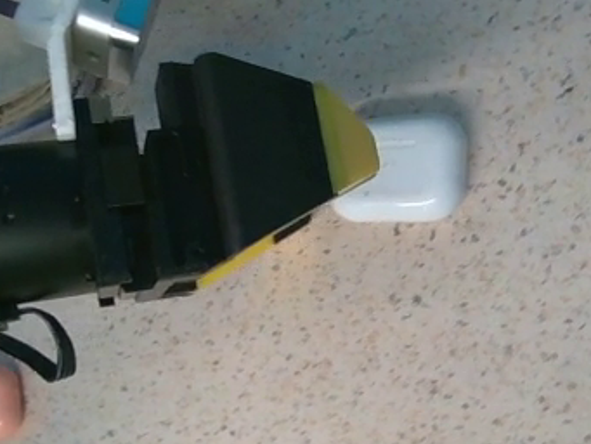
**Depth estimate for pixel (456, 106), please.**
Somewhere near 294 millimeters.

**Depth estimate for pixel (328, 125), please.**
Somewhere near 208 millimeters.

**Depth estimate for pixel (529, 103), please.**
Somewhere near 279 millimeters.

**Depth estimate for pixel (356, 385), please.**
Somewhere near 298 millimeters.

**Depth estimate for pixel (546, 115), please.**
Somewhere near 275 millimeters.

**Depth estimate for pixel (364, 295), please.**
Somewhere near 302 millimeters.

